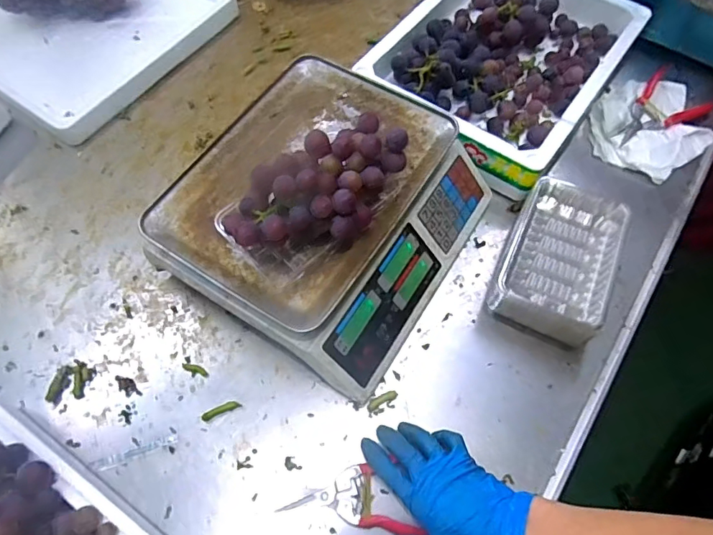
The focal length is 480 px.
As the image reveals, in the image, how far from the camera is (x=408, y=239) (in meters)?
0.57

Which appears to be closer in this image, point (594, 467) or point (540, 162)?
point (540, 162)

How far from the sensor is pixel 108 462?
20.26 inches

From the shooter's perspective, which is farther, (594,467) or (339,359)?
(594,467)

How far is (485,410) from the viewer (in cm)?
55.0

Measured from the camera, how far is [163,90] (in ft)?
2.60

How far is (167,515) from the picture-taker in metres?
0.49

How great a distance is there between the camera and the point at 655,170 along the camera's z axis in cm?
71.5

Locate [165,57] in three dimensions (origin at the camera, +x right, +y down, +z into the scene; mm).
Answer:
(-315, -345, 785)

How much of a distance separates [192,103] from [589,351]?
68.0 centimetres

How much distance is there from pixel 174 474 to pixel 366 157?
0.39 metres

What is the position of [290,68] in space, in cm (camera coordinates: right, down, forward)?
(-8.9, -26.4, 64.0)

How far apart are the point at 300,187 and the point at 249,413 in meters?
0.26

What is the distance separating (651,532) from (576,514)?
0.06m

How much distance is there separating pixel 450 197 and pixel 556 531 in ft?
1.24

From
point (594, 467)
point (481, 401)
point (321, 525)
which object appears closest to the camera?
point (321, 525)

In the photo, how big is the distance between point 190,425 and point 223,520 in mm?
106

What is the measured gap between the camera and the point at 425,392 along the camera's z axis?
1.815 feet

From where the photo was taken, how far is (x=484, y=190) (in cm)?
65.9

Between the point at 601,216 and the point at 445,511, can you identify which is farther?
the point at 601,216

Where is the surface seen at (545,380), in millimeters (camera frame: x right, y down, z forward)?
(219, 131, 572)

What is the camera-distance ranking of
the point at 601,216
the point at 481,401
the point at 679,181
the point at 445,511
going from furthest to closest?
the point at 679,181 → the point at 601,216 → the point at 481,401 → the point at 445,511

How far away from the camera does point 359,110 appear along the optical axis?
0.62 metres
